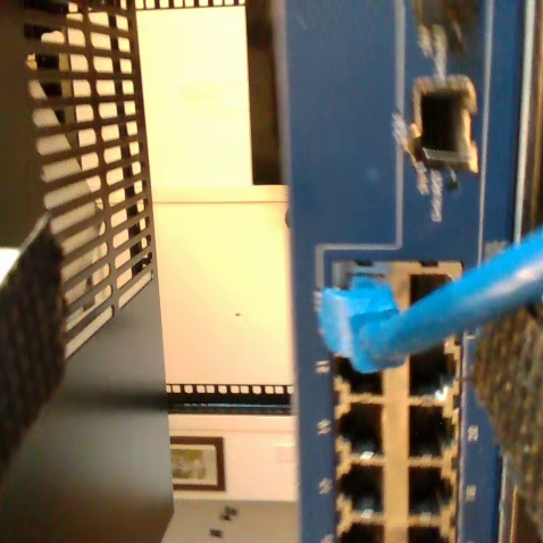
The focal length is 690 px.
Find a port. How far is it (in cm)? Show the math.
Pixel: (431, 493)
Opposite edges: (430, 468), (430, 514)
Apparent size = 514 - 468 = 46 px
True size ≈ 1.3 cm
Depth = focal length * true size / apparent size = 690 * 1.3 / 46 = 19.5 cm
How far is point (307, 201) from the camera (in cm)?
17.7
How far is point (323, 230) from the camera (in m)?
0.179
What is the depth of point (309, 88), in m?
0.168
